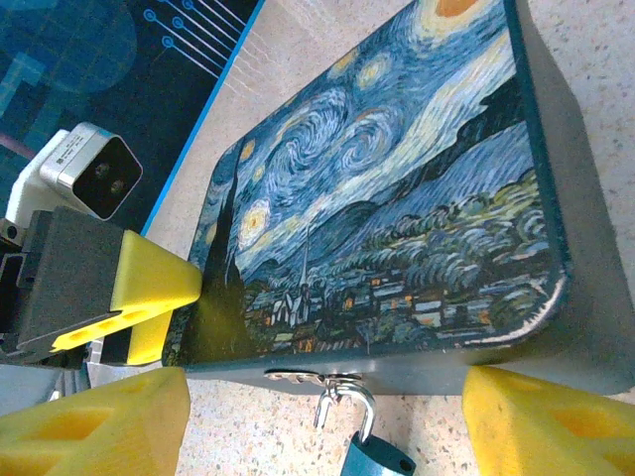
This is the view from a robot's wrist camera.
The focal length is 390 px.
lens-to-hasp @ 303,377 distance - 12.4 centimeters.
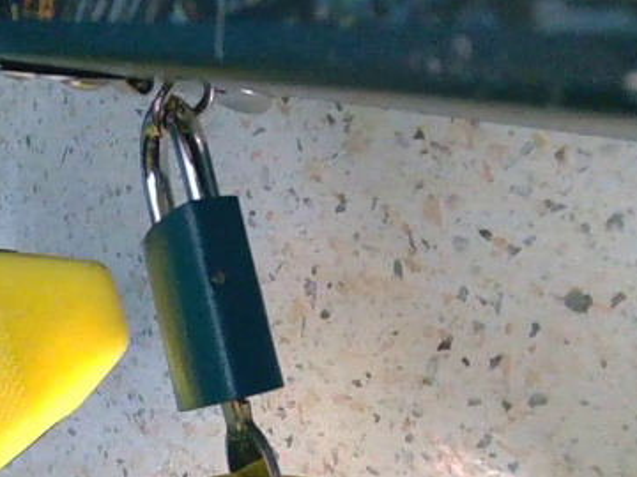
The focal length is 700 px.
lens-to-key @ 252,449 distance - 8.6 centimeters.
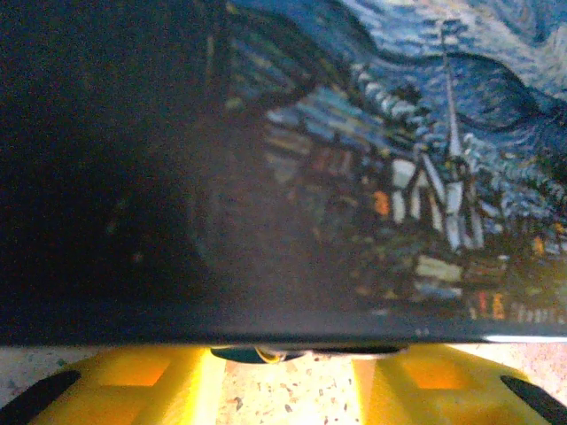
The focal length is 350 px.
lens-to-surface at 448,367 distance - 6.9 centimeters.
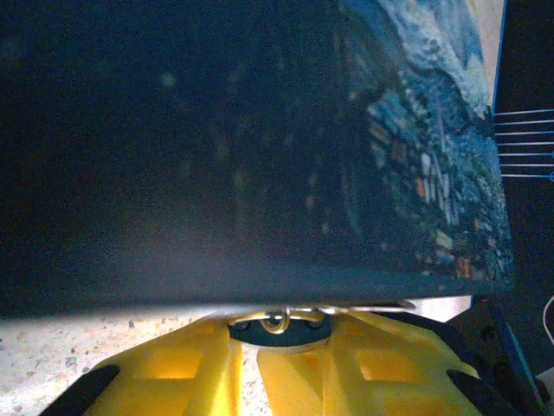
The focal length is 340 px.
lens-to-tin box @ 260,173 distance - 4.7 centimeters.
